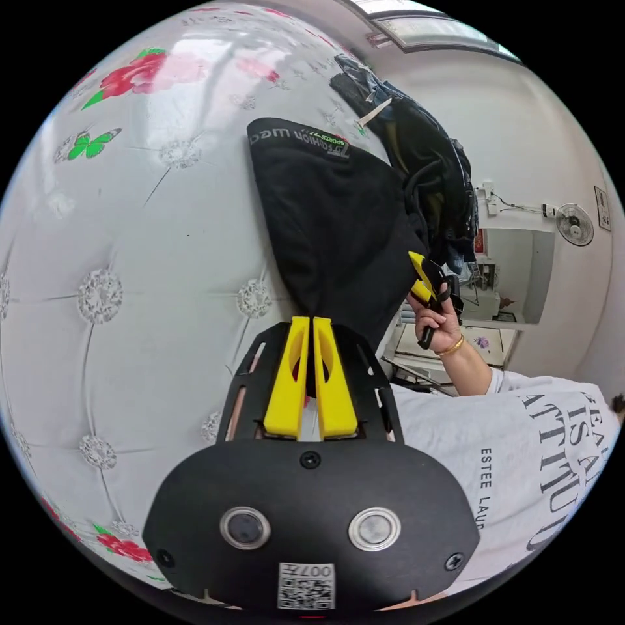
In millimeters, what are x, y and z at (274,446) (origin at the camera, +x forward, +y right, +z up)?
(49, -13, -41)

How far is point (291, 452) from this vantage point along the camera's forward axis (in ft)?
0.156

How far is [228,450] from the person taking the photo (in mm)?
46

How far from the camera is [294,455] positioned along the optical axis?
0.153 feet

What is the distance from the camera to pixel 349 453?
4.7 cm

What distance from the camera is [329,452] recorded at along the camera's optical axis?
48 millimetres

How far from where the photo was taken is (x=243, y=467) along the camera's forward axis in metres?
0.042

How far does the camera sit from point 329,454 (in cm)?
4.7

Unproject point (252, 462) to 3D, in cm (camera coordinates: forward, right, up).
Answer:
(4.4, -1.9, -4.4)

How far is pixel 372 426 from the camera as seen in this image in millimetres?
60

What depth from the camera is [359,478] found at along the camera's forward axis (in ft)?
0.132
